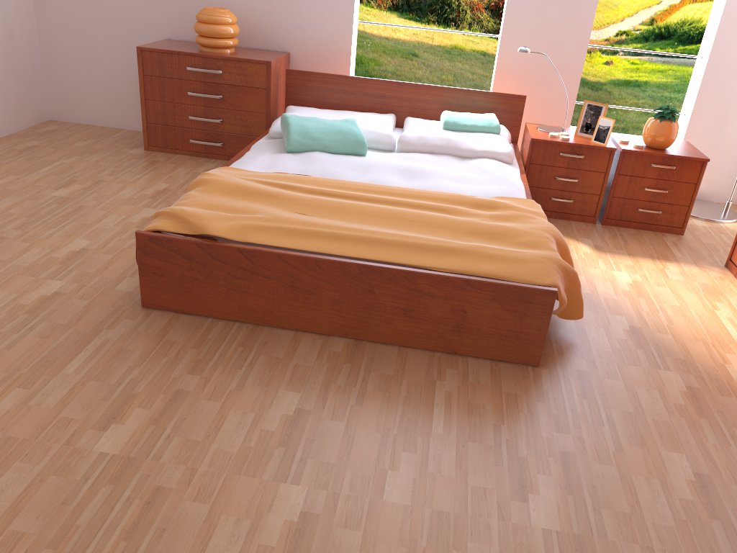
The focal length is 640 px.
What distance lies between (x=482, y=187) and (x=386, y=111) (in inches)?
46.0

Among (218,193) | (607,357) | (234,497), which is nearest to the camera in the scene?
(234,497)

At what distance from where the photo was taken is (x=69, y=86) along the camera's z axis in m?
4.32

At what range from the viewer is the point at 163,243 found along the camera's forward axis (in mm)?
2182

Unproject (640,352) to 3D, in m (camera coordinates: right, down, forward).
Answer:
(0.99, 0.28, 2.33)

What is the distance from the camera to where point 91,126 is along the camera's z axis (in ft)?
14.4

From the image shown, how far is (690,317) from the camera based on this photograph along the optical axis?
2606 mm

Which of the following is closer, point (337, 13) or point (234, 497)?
point (234, 497)

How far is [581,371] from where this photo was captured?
2179 millimetres

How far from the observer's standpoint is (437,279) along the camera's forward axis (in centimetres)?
209

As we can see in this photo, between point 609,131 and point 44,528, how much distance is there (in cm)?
300

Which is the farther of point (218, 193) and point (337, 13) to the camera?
point (337, 13)

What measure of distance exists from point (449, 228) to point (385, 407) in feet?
2.51

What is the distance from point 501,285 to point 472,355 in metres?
0.28

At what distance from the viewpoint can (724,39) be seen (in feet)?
11.9

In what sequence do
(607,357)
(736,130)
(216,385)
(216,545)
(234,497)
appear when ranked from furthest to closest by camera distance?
(736,130), (607,357), (216,385), (234,497), (216,545)

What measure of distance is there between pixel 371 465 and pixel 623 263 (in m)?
1.90

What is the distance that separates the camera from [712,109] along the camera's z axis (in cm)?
381

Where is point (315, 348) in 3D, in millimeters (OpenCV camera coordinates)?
(-180, 244, 2172)

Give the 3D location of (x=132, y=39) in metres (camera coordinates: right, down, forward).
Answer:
(-1.52, -1.53, 4.12)

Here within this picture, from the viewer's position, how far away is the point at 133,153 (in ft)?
12.9

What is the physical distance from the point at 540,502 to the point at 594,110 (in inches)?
94.5

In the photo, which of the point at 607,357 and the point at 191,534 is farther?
the point at 607,357
